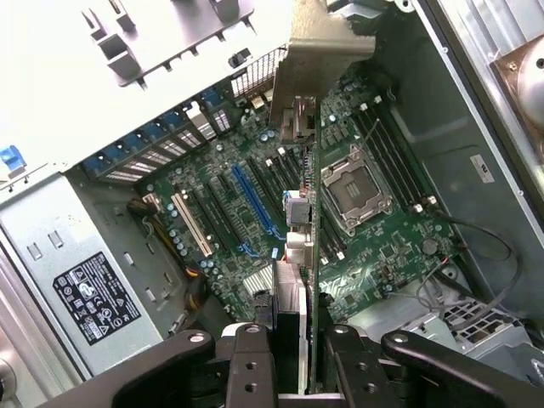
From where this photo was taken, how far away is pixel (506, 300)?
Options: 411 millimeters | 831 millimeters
411 millimeters
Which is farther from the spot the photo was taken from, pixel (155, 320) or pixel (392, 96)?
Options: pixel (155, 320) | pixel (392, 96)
pixel (392, 96)
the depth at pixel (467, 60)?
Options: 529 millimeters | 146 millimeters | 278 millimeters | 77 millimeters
278 millimeters
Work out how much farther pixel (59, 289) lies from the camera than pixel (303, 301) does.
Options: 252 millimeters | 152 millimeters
152 millimeters
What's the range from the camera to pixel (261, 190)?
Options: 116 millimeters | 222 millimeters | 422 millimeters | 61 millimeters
422 millimeters
